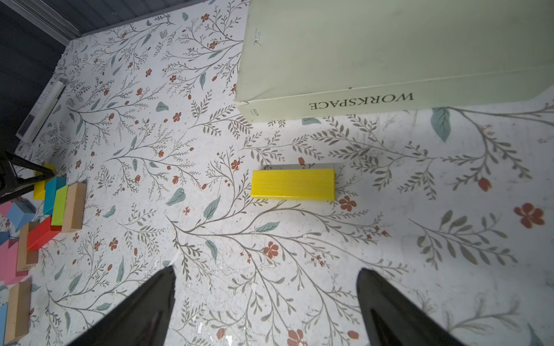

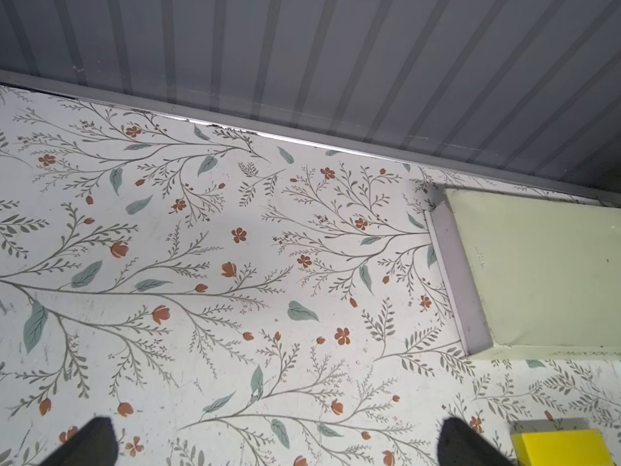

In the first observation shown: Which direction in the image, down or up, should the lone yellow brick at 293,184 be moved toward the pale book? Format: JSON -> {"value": "up"}
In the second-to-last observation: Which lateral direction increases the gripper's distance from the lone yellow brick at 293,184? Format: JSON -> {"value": "left"}
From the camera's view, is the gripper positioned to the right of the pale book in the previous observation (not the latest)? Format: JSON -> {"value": false}
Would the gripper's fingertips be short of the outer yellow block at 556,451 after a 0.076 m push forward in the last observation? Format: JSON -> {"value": true}
